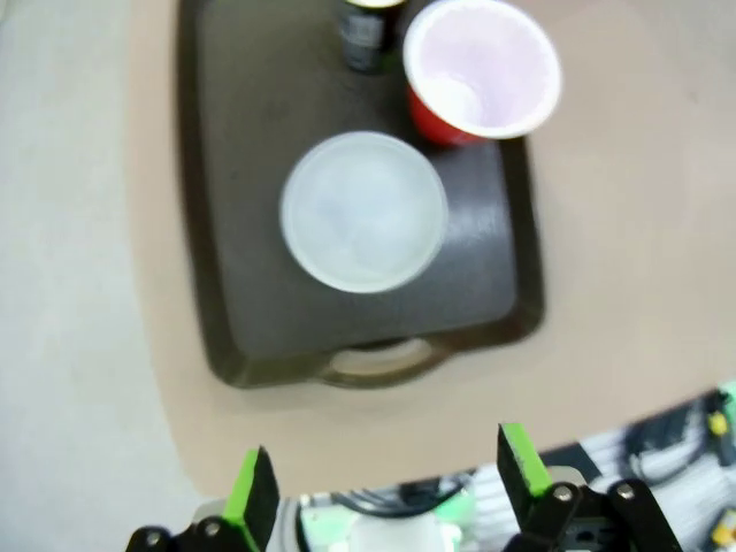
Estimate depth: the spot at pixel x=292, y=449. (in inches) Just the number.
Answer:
14.0
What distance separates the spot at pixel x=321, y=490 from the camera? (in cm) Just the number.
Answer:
36.2
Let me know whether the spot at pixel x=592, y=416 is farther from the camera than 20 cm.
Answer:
yes
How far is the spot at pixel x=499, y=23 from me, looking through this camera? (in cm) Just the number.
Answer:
22.8
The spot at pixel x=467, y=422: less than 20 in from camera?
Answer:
yes
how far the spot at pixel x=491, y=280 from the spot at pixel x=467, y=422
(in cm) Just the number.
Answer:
13.3
